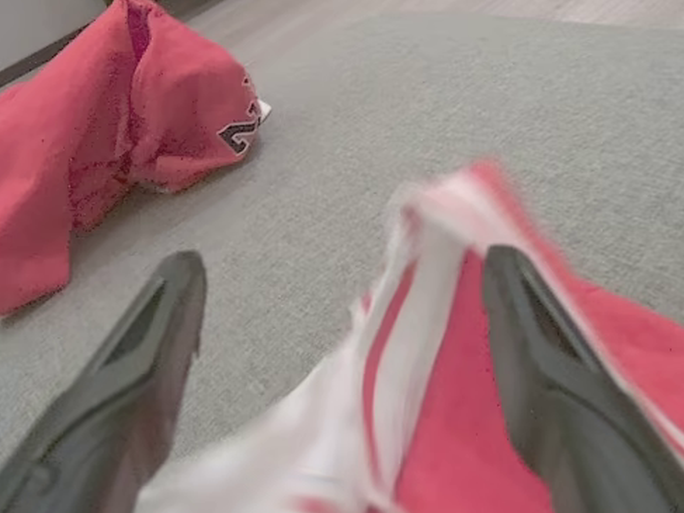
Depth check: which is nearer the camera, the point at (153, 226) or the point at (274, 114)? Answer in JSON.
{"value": "point at (153, 226)"}

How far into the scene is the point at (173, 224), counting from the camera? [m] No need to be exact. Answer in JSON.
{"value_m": 0.35}

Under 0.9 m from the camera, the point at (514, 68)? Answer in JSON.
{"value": true}

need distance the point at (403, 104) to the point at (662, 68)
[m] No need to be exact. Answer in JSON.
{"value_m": 0.13}

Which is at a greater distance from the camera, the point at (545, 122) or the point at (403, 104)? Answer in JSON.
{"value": "point at (403, 104)"}

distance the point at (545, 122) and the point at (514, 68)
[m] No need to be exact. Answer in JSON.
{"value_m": 0.07}

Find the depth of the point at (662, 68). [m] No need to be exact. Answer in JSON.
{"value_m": 0.32}

